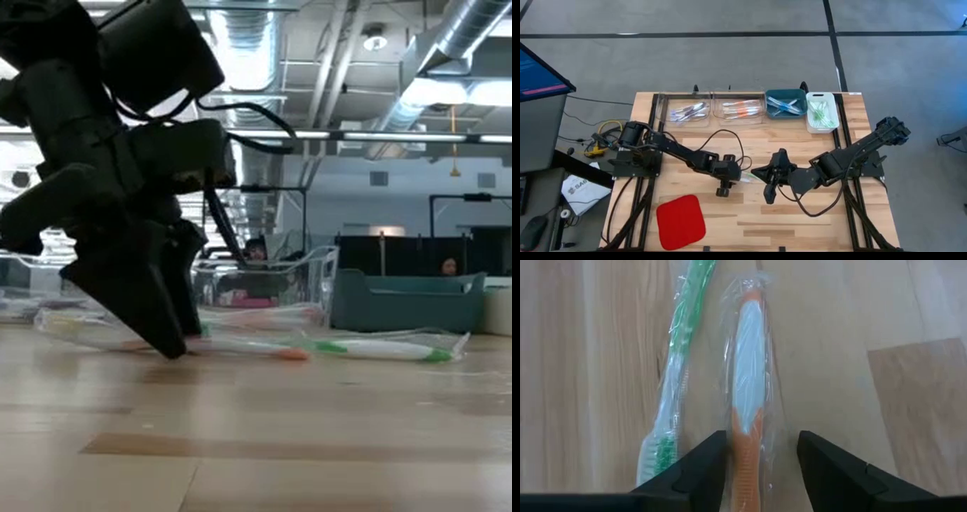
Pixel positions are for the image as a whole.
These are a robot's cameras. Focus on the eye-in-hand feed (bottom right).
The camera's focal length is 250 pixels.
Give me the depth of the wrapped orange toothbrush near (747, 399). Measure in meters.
Maybe 0.106 meters.
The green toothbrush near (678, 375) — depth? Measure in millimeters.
113 millimeters or so.
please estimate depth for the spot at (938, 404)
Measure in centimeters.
Depth: 11.0 centimeters.
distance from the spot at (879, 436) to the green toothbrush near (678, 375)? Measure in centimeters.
Somewhere around 9.1 centimeters.
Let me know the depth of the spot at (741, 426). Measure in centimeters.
The depth is 10.4 centimeters.
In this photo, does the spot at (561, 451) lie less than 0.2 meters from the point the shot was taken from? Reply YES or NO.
YES
